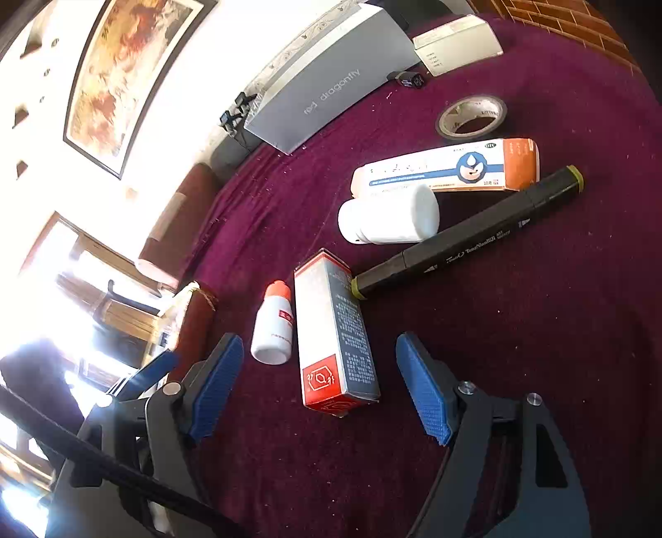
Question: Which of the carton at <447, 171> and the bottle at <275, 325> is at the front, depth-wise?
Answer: carton

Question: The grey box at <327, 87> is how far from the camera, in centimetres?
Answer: 29.5

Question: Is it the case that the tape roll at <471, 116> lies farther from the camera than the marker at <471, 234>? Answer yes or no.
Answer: Yes

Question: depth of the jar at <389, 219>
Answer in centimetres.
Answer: 13.6

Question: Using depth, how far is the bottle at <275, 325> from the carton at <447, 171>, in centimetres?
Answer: 14.6

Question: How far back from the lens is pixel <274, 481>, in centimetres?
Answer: 12.9

